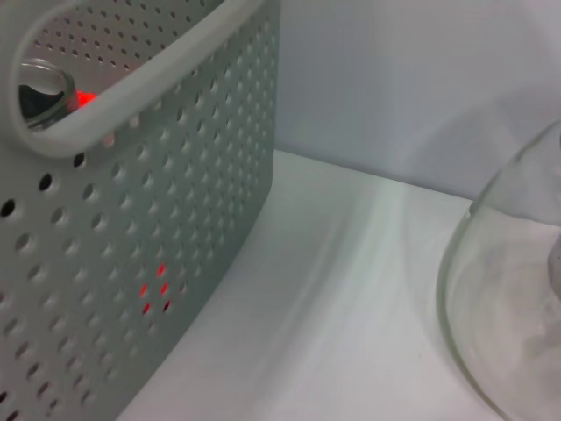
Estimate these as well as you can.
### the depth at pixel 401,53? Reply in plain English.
That's 25.7 cm.

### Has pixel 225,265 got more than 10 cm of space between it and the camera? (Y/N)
Y

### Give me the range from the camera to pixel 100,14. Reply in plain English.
The camera is 30.5 cm from pixel 100,14.

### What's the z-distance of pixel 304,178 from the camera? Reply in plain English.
Around 30.7 cm.

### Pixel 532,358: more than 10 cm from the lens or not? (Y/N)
Y

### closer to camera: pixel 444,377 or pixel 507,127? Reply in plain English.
Pixel 444,377 is nearer.

